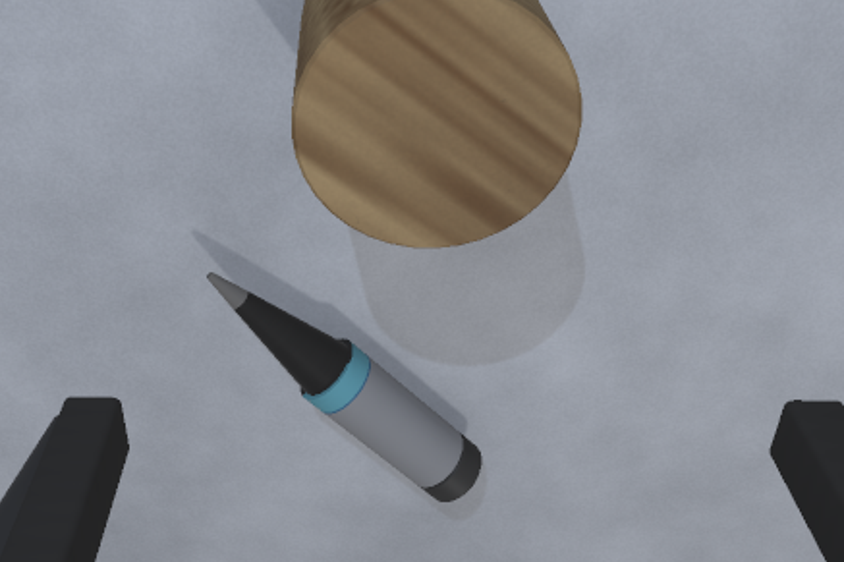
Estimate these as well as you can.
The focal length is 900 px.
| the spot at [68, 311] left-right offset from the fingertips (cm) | left by 8.1 |
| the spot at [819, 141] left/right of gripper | right |
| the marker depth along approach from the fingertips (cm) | 8.2 |
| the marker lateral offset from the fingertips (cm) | left by 1.0 |
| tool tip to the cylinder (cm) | 5.6 |
